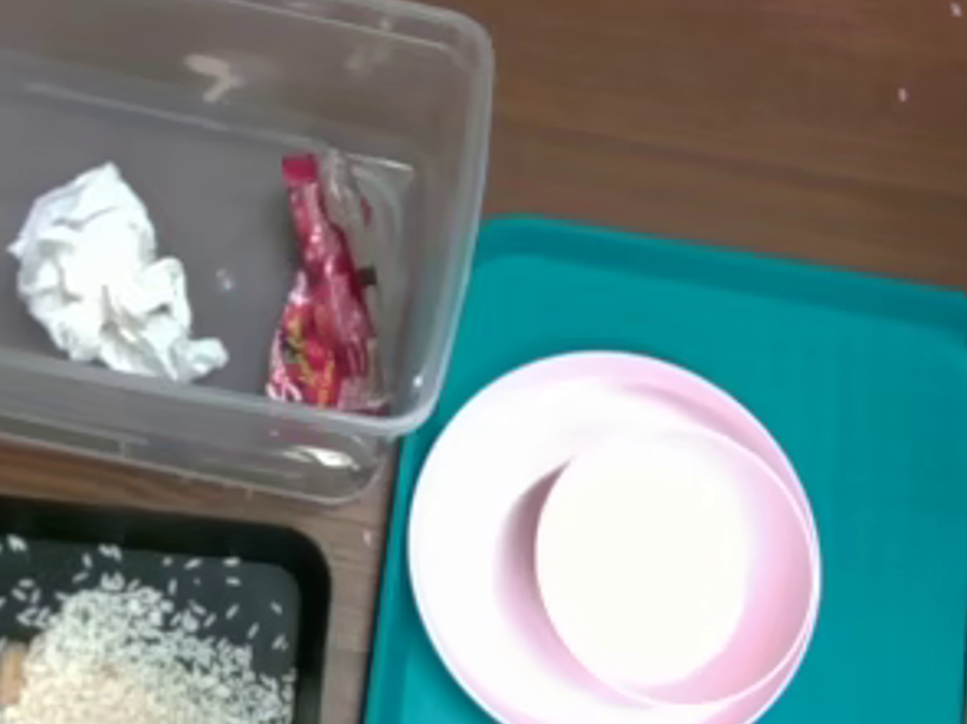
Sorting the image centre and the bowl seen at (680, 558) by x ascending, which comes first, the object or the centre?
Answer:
The centre.
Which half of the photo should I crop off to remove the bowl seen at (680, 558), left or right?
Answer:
Right.
